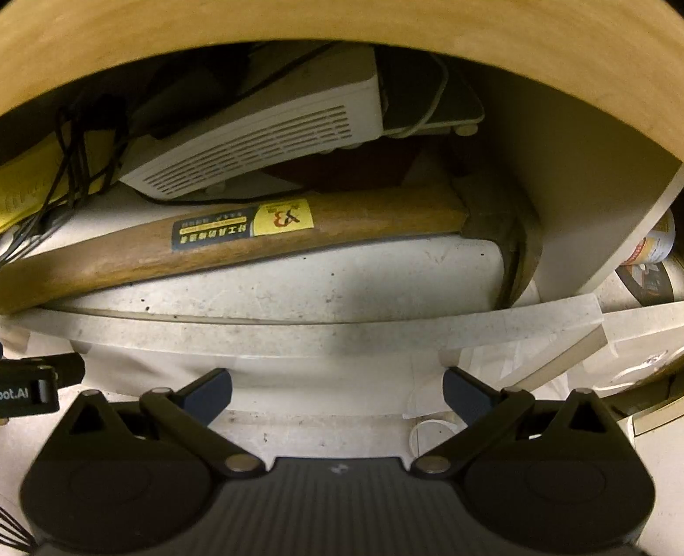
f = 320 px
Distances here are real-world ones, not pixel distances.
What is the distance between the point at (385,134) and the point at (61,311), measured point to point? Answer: 19.2 centimetres
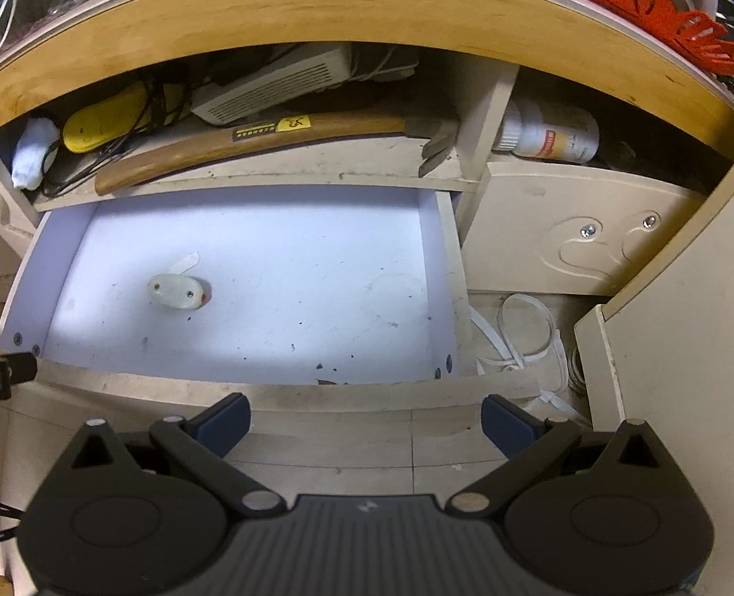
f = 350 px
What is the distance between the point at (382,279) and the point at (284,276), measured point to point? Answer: 8.9 centimetres
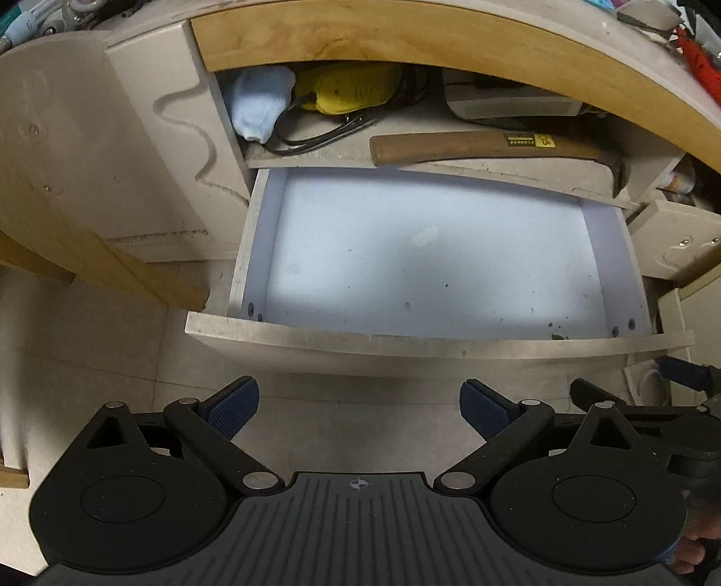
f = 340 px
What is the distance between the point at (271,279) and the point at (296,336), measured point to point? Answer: 13.7 centimetres
